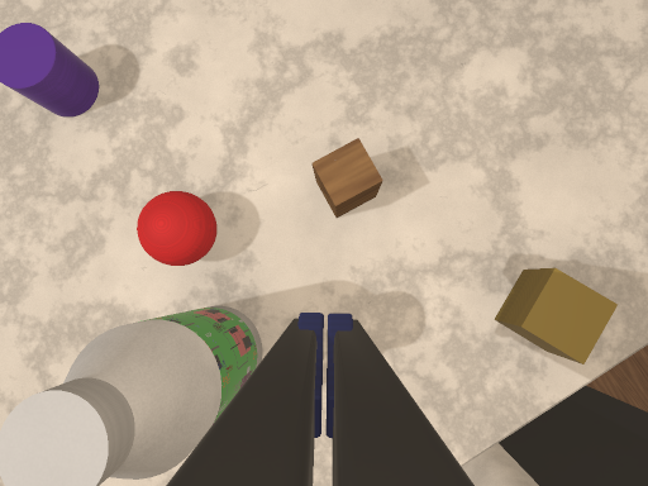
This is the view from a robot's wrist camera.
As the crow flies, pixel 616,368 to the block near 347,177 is 1289 millimetres.
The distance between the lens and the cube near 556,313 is 196 millimetres.
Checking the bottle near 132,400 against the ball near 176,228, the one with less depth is the bottle.
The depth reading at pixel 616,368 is 1109 millimetres.
